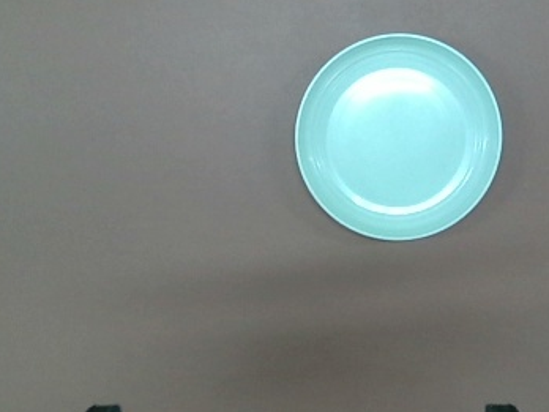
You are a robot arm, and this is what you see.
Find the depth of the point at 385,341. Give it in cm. 62.5 centimetres
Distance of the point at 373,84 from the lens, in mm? 585 millimetres
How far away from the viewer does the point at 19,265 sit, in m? 0.655 metres
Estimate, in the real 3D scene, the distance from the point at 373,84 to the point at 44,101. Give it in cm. 32.5 centimetres
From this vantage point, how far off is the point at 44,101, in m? 0.630 metres
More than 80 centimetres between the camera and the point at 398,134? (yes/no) no
